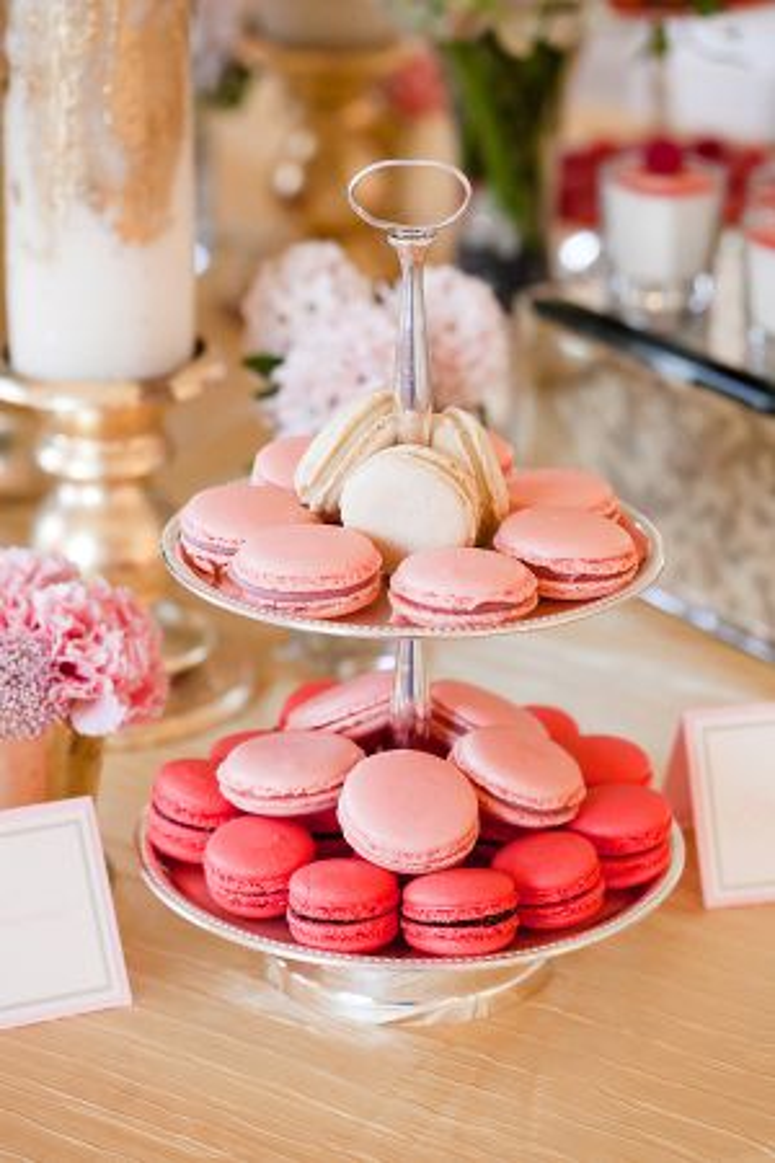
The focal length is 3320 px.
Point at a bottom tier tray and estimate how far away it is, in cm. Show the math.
Pixel: (396, 967)
Opposite edges: (148, 885), (644, 916)
Size in pixels = sqrt((644 - 148)^2 + (916 - 885)^2) = 497 px
Actual size ≈ 15.8 cm
Depth = focal length * actual size / size in pixels = 3320 * 15.8 / 497 = 105.5 cm
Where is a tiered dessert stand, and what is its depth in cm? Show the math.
Pixel: (412, 727)
Opposite edges: (396, 1022), (419, 161)
Size in pixels = sqrt((419 - 396)^2 + (1022 - 161)^2) = 861 px
Actual size ≈ 27.4 cm
Depth = focal length * actual size / size in pixels = 3320 * 27.4 / 861 = 105.7 cm
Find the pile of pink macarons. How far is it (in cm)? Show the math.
Pixel: (417, 823)
Opposite edges: (148, 817), (670, 828)
Size in pixels = sqrt((670 - 148)^2 + (828 - 817)^2) = 522 px
Actual size ≈ 16.4 cm
Depth = focal length * actual size / size in pixels = 3320 * 16.4 / 522 = 104.3 cm
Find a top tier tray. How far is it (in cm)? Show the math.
Pixel: (381, 611)
Opposite edges: (184, 585), (654, 580)
Size in pixels = sqrt((654 - 184)^2 + (585 - 580)^2) = 470 px
Actual size ≈ 14.1 cm
Depth = focal length * actual size / size in pixels = 3320 * 14.1 / 470 = 99.6 cm
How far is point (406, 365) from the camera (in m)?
1.03
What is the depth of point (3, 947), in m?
1.04
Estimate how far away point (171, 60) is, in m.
1.21
